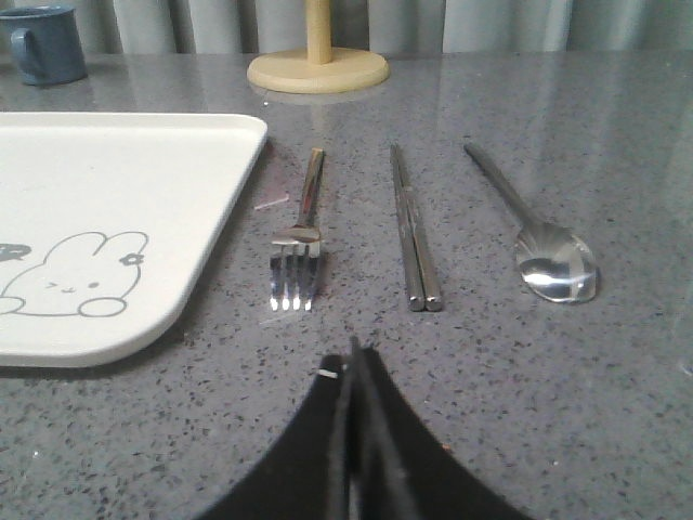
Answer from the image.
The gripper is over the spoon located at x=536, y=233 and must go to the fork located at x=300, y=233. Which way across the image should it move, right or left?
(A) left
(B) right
A
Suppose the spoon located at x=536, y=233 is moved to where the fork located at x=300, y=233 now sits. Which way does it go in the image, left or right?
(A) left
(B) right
A
